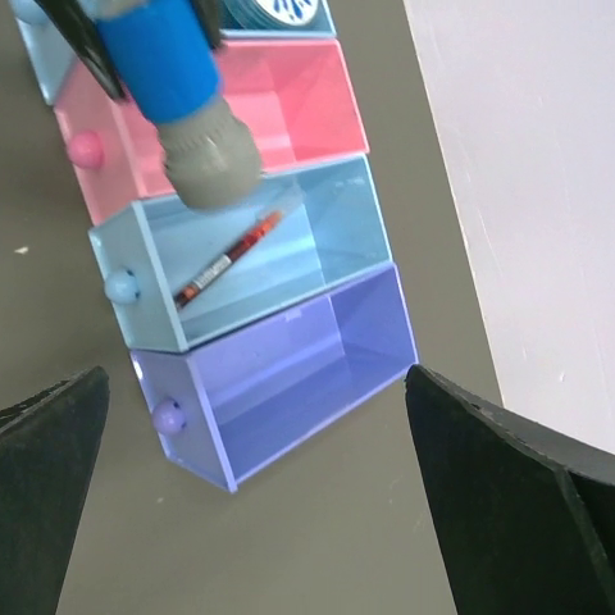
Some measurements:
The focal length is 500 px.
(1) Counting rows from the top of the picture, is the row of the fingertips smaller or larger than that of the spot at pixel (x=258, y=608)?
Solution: Smaller.
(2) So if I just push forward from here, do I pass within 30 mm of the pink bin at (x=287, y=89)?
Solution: No.
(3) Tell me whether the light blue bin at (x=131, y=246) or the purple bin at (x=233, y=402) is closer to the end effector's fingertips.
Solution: The light blue bin.
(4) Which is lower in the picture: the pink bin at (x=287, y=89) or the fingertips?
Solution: The fingertips.
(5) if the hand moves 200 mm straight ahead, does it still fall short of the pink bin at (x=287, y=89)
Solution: Yes.
